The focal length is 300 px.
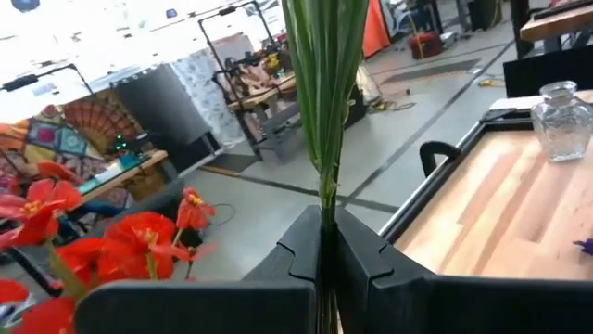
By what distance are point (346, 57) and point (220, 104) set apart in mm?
5192

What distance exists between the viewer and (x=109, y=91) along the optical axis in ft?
12.935

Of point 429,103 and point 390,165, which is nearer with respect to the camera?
point 390,165

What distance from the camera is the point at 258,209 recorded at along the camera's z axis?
284.1cm

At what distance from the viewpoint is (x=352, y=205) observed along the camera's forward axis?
2.260 m

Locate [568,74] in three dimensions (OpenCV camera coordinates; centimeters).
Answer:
(117.4, -41.2, 129.1)

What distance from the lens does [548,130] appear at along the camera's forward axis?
506 millimetres

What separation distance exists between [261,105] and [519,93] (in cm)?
261.5

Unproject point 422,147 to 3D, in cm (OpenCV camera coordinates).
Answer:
(28.8, -5.2, 69.2)

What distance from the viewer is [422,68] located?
15.508 ft

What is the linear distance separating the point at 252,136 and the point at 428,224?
139.63 inches

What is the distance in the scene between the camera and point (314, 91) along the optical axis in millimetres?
84

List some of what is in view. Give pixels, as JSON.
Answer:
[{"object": "glass vase", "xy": [561, 121]}]

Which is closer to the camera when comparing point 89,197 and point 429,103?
point 89,197

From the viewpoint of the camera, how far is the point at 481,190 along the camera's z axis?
1.768 ft

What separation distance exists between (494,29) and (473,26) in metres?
0.357

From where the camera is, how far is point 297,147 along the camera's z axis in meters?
3.865

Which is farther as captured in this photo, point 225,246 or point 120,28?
point 120,28
